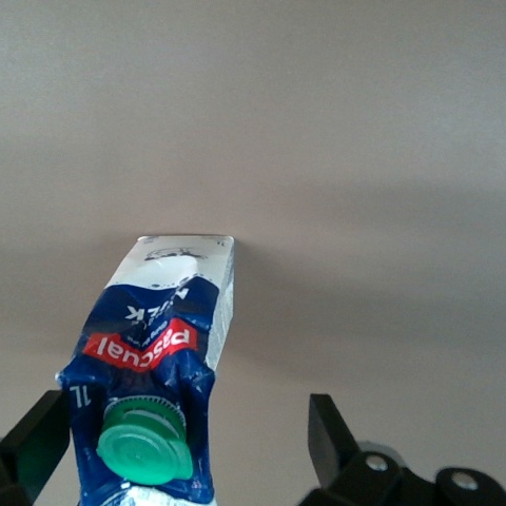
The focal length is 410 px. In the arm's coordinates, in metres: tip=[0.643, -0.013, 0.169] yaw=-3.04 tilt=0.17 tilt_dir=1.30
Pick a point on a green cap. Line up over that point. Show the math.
Green cap: at (143, 447)
Spot straight below the gripper: (192, 403)
Offset right in the picture: about -0.014 m
Offset up in the picture: about 0.001 m
Picture right, in the arm's axes = (cos(yaw), sin(yaw)) = (cos(-3.04), sin(-3.04)) = (-0.995, -0.101)
Picture up, in the arm's axes = (-sin(yaw), cos(yaw)) = (0.101, -0.995)
Move = offset right * picture right + offset up * picture up = -0.014 * (-0.995, -0.101) + 0.001 * (0.101, -0.995) = (0.014, 0.000) m
New position = tip + move = (0.643, -0.013) + (0.014, 0.000) = (0.657, -0.013) m
Distance to move = sqrt(0.014^2 + 0.000^2) = 0.014 m
Lined up already (within 0.02 m)? 0.014 < 0.02, so yes
